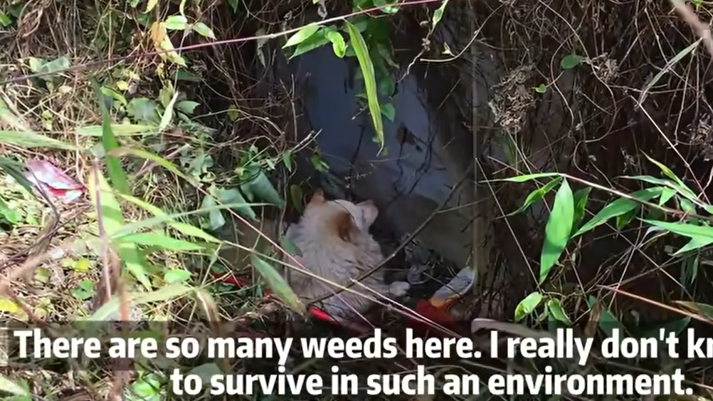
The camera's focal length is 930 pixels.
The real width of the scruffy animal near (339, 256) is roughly 0.20 m.
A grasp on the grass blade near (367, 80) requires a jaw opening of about 0.02 m.
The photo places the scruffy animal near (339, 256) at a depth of 1.96 m.
